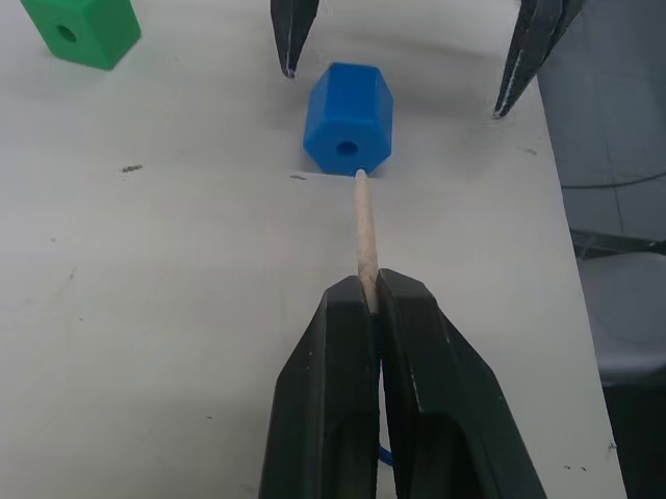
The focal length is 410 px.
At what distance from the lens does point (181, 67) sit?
0.188m

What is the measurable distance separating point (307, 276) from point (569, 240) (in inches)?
3.96

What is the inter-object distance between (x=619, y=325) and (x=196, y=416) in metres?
0.284

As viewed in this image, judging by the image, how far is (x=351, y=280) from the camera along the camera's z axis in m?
0.089

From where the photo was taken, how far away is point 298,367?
68mm

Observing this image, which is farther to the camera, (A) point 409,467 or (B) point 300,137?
(B) point 300,137

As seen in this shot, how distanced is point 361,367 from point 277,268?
81 mm

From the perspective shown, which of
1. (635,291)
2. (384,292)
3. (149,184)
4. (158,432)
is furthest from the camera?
(635,291)

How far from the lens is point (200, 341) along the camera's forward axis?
12.5cm

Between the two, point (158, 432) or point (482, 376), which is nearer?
point (482, 376)

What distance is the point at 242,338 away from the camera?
127 millimetres

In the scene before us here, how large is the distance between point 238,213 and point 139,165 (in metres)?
0.046

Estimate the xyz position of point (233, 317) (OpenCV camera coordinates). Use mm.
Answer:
(-31, 22, 130)

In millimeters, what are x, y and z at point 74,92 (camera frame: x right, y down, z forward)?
(-113, -69, 178)

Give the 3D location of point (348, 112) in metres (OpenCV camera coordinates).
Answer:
(0.005, -0.046, 0.139)

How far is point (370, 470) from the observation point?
60 mm

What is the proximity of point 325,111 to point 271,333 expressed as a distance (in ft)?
0.248

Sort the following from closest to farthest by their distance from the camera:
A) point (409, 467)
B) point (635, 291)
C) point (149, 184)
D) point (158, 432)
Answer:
point (409, 467)
point (158, 432)
point (149, 184)
point (635, 291)

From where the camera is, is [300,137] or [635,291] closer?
[300,137]

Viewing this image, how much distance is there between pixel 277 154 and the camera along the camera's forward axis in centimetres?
16.3

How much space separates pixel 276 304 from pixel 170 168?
0.070 meters

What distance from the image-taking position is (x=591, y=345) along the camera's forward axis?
134 mm

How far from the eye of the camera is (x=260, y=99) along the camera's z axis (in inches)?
6.99
